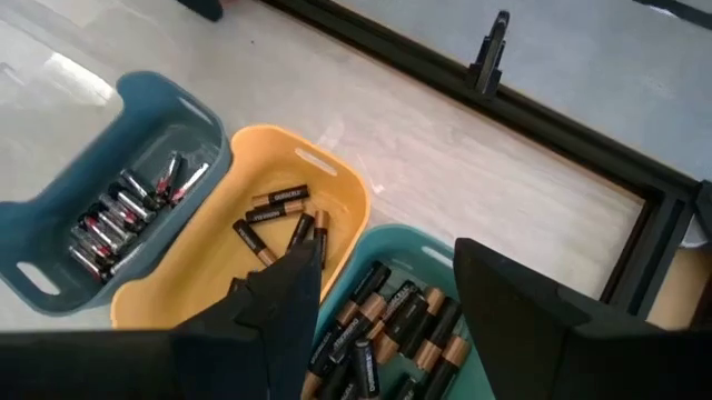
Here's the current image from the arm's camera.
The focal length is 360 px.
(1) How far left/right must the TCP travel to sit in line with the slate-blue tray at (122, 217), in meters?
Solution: It comes to 0.188 m to the left.
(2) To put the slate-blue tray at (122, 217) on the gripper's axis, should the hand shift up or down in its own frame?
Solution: To aim directly at the slate-blue tray at (122, 217), the end effector must shift, in its own frame, down.
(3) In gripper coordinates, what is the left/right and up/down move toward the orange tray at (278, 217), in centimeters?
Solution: The sideways and vertical offset from the gripper's axis to the orange tray at (278, 217) is 6.8 cm to the left and 5.2 cm down.
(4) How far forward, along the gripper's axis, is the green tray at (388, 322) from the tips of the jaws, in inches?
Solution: Roughly 3.8 in.
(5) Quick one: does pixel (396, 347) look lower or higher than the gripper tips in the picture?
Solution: Pixel (396, 347) is lower in the picture.
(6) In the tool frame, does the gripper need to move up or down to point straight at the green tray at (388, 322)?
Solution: In the gripper's own frame, the vertical direction toward the green tray at (388, 322) is down.
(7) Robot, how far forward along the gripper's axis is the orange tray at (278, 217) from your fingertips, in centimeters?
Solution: 15.1 cm forward.
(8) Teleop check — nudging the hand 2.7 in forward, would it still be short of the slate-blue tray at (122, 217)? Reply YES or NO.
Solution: YES
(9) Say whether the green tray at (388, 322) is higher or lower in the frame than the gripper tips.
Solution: In the frame, the green tray at (388, 322) appears lower than the gripper tips.
